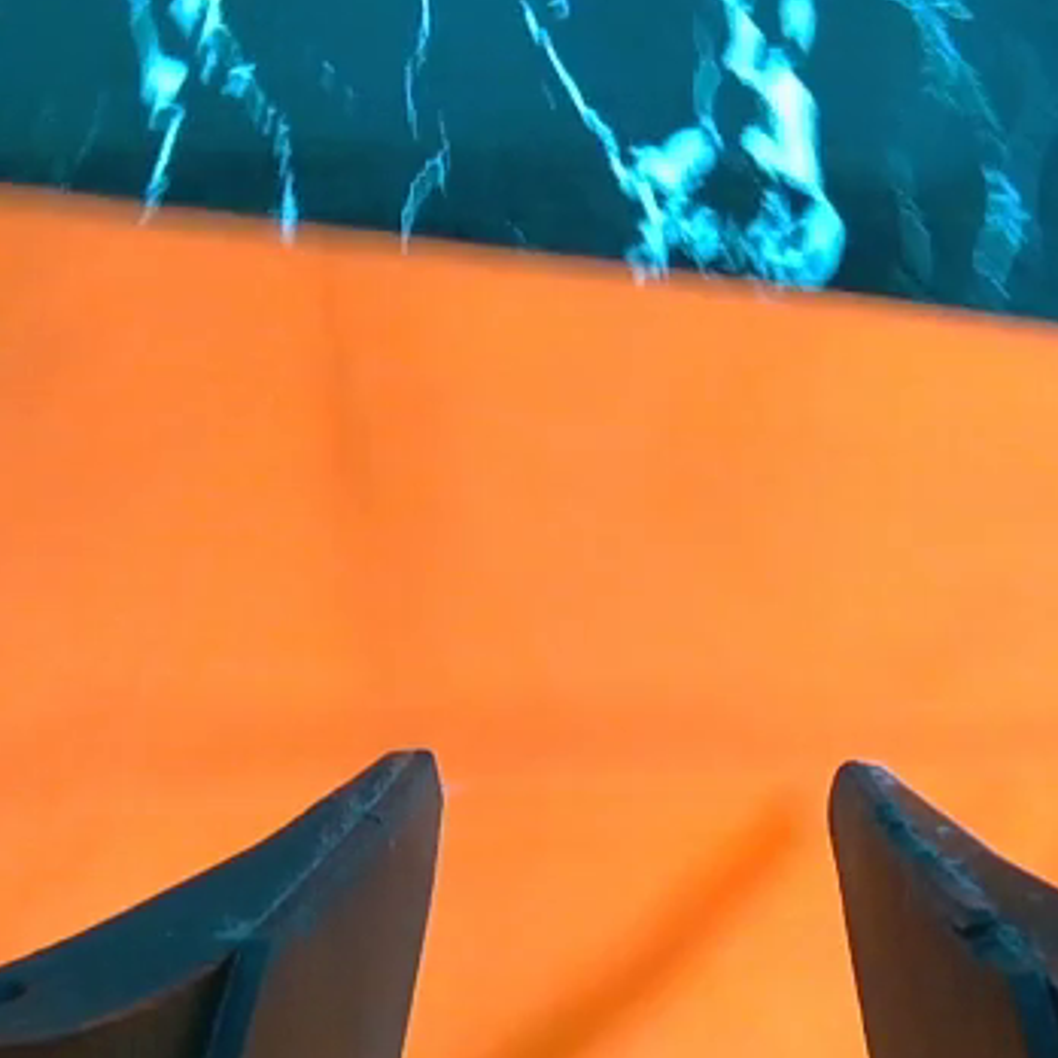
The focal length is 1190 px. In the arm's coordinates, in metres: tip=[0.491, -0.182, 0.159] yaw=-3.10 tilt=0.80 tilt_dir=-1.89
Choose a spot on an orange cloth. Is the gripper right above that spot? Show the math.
Orange cloth: pixel (92, 527)
Going straight down, the gripper lands at: (435, 641)
Offset right in the image ≈ -0.072 m
Offset up in the image ≈ 0.027 m
Image right, in the arm's axes = (cos(yaw), sin(yaw)) = (cos(-3.10), sin(-3.10)) = (-0.999, -0.042)
Image up, in the arm's axes = (-sin(yaw), cos(yaw)) = (0.042, -0.999)
Move = offset right * image right + offset up * image up = -0.072 * (-0.999, -0.042) + 0.027 * (0.042, -0.999) = (0.073, -0.024) m
Goal = tip + move = (0.491, -0.182) + (0.073, -0.024) = (0.564, -0.206) m
Length of the move = sqrt(0.073^2 + (-0.024)^2) = 0.077 m
Lined up (within 0.02 m)? 0.077 >= 0.02, so no
